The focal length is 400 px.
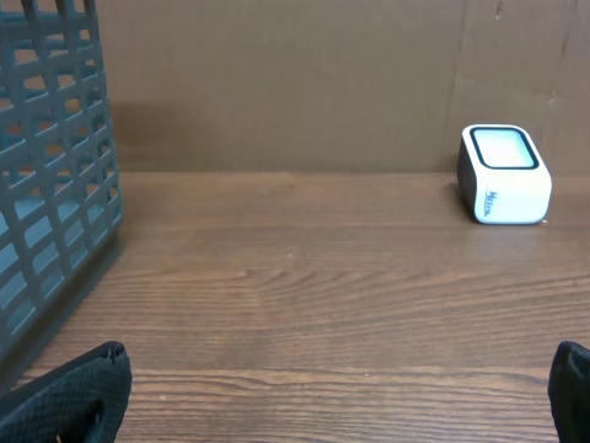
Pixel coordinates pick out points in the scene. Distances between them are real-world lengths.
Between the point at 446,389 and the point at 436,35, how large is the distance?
44.9 cm

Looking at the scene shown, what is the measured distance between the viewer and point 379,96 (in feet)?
1.849

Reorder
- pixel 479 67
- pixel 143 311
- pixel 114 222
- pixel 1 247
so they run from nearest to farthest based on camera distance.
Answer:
pixel 1 247 → pixel 143 311 → pixel 114 222 → pixel 479 67

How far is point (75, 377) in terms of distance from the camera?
77 millimetres

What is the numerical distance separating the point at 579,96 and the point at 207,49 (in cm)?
52.9

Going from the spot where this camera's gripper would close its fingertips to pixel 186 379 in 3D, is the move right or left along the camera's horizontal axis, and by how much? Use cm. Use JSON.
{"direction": "left", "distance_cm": 8.6}

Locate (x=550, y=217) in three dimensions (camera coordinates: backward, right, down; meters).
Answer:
(-0.468, 0.319, -0.006)

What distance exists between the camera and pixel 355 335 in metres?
0.322

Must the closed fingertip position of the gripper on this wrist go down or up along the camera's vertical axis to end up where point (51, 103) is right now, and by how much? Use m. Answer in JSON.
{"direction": "up", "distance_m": 0.118}

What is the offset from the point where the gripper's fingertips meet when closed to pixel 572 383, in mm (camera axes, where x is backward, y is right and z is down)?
(22, 46, -2)

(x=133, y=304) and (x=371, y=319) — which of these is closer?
(x=371, y=319)

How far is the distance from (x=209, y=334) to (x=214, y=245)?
13.6 cm

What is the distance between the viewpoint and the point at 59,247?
0.323 m

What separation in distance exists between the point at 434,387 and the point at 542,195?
289 mm

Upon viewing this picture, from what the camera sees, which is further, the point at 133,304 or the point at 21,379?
the point at 133,304

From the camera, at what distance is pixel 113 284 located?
398 millimetres

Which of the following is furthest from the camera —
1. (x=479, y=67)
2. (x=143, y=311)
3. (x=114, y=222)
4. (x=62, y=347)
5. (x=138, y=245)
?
(x=479, y=67)

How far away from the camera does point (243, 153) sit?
63.1cm

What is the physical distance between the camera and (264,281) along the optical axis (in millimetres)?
391

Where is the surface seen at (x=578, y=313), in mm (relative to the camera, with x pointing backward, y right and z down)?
(-325, 249, 81)

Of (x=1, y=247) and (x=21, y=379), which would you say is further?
(x=21, y=379)

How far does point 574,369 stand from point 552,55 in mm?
584

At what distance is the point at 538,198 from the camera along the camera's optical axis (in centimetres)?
43.7

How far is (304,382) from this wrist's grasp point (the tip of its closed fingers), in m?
0.208

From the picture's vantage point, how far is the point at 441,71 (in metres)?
0.536

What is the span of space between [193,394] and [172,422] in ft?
0.075

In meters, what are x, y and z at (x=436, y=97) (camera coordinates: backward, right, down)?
(-0.554, 0.204, -0.177)
